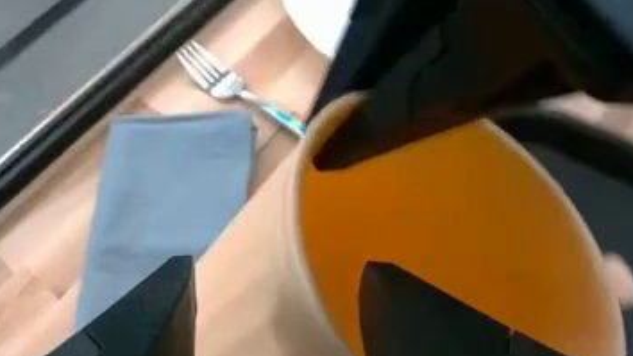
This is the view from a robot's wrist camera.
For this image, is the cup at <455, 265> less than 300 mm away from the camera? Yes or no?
yes
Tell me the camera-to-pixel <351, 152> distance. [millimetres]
144 mm
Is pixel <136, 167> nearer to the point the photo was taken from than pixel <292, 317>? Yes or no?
no
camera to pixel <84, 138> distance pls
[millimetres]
467 mm
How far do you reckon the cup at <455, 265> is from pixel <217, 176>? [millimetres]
278 mm
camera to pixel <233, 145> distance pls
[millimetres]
444 mm
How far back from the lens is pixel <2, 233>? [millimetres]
420 mm
